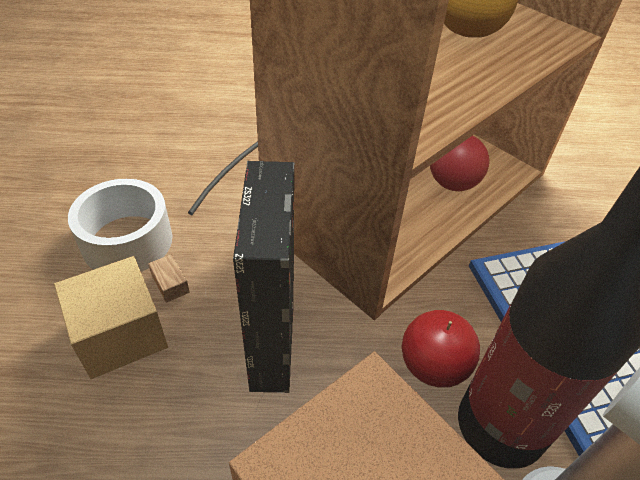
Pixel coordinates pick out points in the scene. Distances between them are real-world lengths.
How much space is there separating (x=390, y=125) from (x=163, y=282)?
0.279 m

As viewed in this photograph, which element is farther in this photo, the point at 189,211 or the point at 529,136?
the point at 529,136

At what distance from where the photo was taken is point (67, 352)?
1.640 feet

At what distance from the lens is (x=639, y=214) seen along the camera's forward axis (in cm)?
26.7

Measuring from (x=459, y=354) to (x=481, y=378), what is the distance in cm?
3.9

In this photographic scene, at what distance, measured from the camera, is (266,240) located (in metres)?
0.356

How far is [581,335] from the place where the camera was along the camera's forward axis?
30.8cm

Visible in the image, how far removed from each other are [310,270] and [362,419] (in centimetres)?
19.3

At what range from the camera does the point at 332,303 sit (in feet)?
1.797

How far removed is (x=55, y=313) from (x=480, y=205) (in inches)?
18.36

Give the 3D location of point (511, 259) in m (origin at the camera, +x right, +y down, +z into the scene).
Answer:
(0.200, 0.020, 0.573)

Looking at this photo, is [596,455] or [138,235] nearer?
[596,455]

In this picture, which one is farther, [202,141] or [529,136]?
[202,141]

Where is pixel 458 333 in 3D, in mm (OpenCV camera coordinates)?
(115, 78, 458)

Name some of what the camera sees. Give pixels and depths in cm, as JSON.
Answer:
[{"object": "box", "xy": [110, 317], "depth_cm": 45.6}]

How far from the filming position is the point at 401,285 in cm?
55.4

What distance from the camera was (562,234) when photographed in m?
0.624

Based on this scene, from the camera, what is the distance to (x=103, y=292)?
0.473 metres
